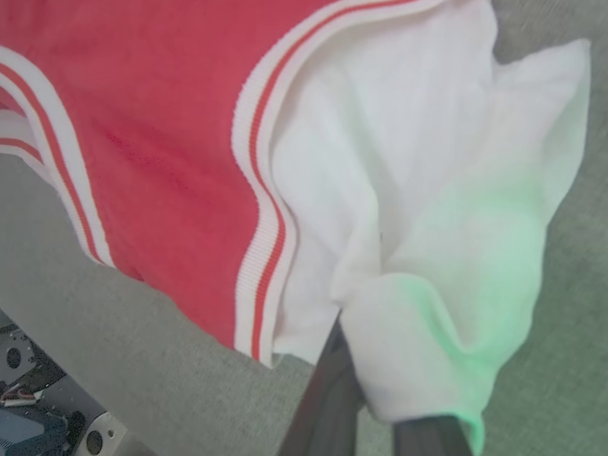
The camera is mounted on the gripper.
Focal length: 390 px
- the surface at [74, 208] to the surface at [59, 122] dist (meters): 0.038
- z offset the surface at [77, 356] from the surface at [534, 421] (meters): 0.091
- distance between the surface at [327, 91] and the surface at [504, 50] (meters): 0.062
